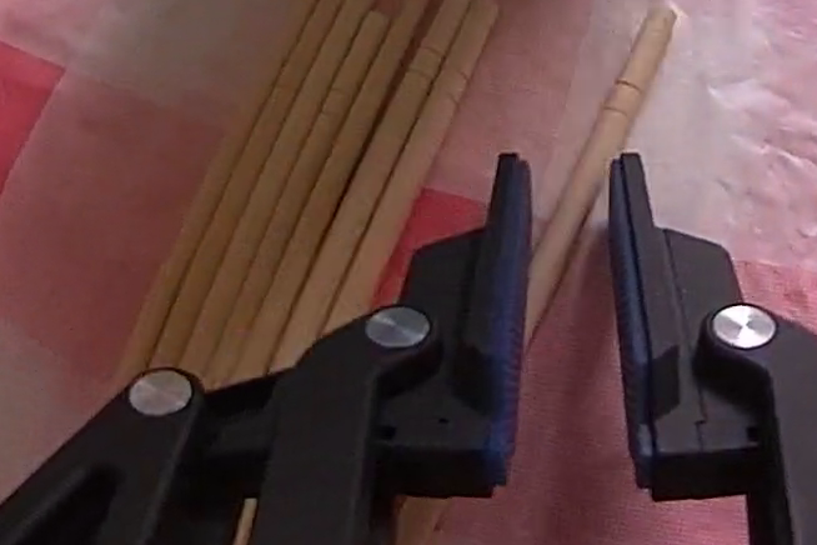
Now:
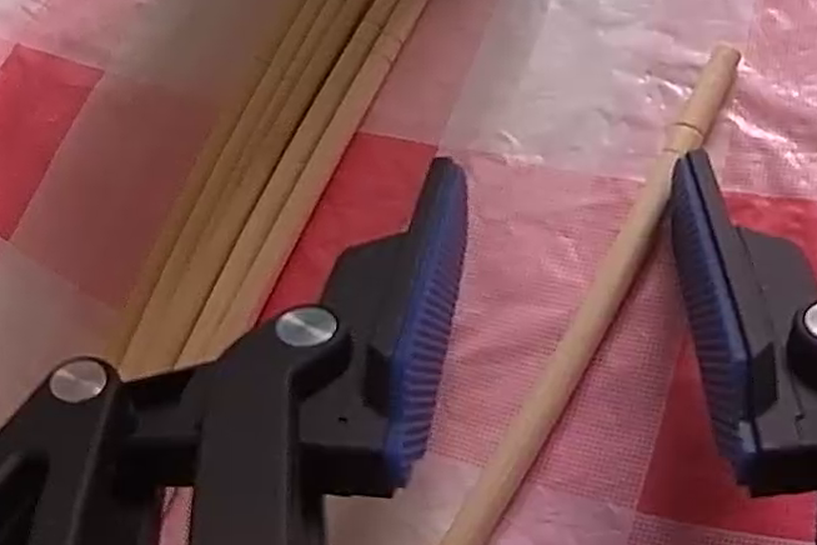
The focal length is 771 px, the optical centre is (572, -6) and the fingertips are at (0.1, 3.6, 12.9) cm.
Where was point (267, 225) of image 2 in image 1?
[328, 301]
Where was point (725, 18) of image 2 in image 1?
out of view
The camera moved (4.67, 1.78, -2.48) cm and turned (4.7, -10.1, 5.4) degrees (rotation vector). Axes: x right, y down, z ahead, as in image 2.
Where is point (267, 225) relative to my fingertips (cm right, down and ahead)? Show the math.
In image 1: (328, 301)
Lens distortion: large, but it mostly cancels out here
With the camera's turn undone = (328, 301) rotated by (-4.7, 10.1, -5.4) degrees = (497, 380)
Shift in x = 497 - 267 = 230 px
Pixels from centre = 497 - 572 = -75 px
Depth = (focal length * move right - pixels from centre * move ahead) / shift = (771 * 4.67 - (-75) * (-2.48)) / 230 = (3600.57 - 186) / 230 = 3414.57 / 230 = 14.8 cm
Right of the camera ≈ -6.4 cm
Down from the camera ≈ 4.9 cm
Offset = (right, down, depth) - fingertips = (-6.4, 4.9, 14.8) - (0.1, 3.6, 12.9) = (-6.5, 1.3, 1.9) cm
Would the fingertips close on that exact spot? no
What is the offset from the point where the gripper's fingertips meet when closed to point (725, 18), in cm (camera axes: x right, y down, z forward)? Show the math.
In image 1: out of view, so can't triangulate
Depth by eye ≈ 15.4 cm
Right of the camera = (x - centre x) * depth / focal length = (725 - 572) * 15.4 / 771 = 3.1 cm
Down from the camera = (y - centre y) * depth / focal length = (18 - (-6)) * 15.4 / 771 = 0.5 cm
Offset = (right, down, depth) - fingertips = (3.1, 0.5, 15.4) - (0.1, 3.6, 12.9) = (3.0, -3.1, 2.5) cm
Would the fingertips close on that exact spot? no
